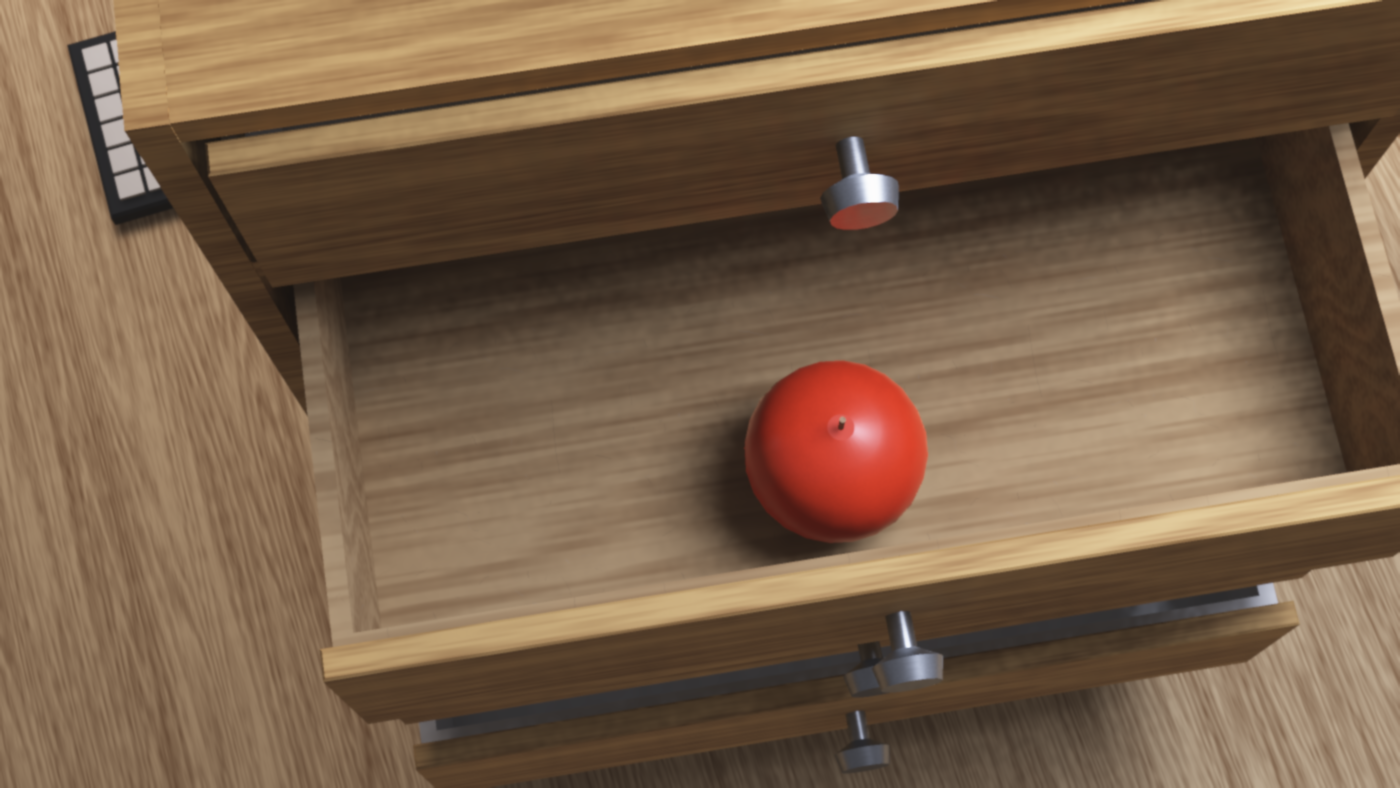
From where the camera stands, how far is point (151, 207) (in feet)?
4.218

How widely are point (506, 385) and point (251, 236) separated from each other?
0.183 metres

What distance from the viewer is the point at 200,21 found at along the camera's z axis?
2.135 ft

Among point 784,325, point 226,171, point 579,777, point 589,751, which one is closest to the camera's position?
point 226,171

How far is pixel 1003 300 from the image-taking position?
87.4 centimetres

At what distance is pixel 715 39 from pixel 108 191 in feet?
2.443

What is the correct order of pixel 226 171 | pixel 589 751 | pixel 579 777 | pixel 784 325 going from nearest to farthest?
pixel 226 171 < pixel 784 325 < pixel 589 751 < pixel 579 777

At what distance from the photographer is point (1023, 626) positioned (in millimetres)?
1073

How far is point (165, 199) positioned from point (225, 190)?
0.650 meters

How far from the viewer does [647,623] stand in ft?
2.390

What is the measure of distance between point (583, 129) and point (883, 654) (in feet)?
1.582

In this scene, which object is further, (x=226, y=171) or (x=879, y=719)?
(x=879, y=719)

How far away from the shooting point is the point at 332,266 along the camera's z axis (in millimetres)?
740

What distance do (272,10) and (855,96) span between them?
0.635 ft

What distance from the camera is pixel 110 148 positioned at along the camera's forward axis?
129.6 cm

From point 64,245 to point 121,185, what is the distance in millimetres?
54

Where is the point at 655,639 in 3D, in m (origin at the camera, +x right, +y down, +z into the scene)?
(-0.017, 0.091, 0.749)

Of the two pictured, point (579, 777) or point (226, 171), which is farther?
point (579, 777)

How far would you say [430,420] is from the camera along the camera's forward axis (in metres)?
0.858

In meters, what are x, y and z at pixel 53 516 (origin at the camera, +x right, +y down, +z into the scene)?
(-0.397, 0.075, 1.236)

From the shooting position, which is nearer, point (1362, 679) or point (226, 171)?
point (226, 171)

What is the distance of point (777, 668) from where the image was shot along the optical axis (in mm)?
1067

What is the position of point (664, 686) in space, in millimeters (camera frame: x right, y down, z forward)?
(-19, 155, 1064)
